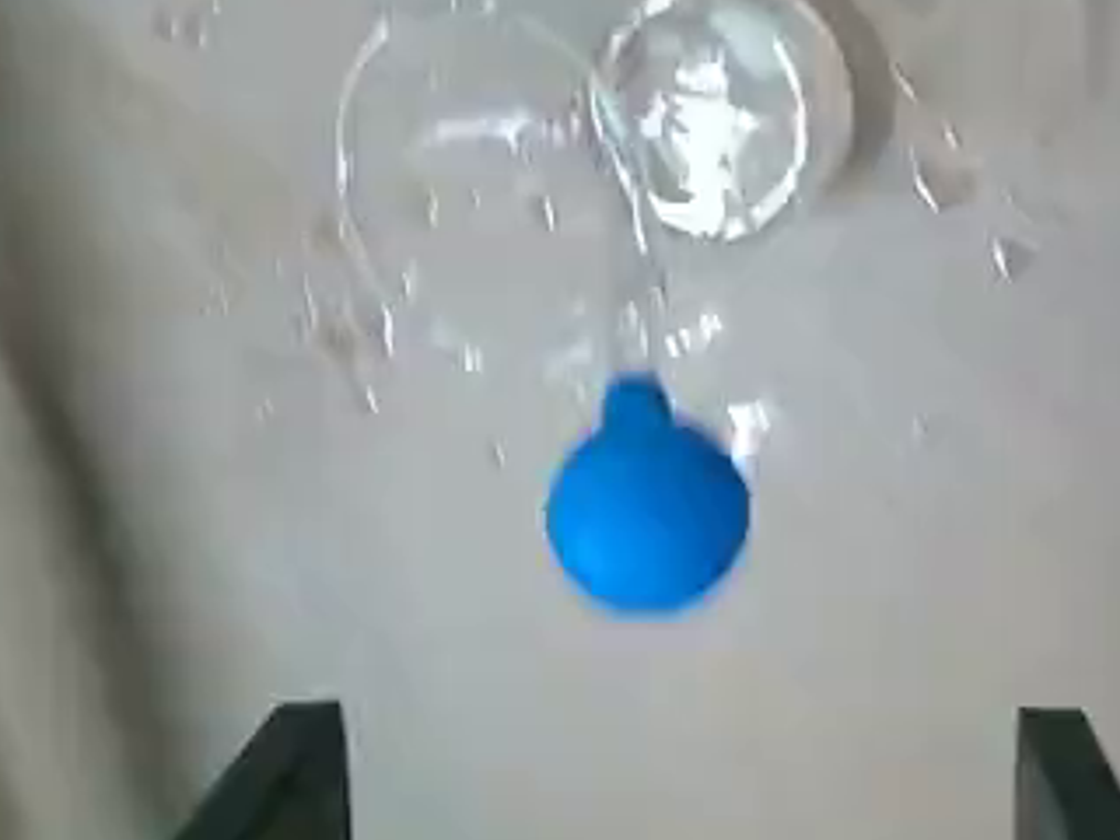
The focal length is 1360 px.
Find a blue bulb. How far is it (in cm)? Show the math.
Location: (645, 502)
Opposite edges: (580, 446), (717, 582)
Size in pixels = √((717 - 580)² + (582 - 446)²) = 193 px
Physical size ≈ 3.5 cm
Distance = focal length × physical size / size in pixels = 1360 × 3.5 / 193 = 24.7 cm
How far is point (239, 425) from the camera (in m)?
0.58
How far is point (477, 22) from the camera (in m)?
0.46
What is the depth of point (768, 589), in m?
0.47
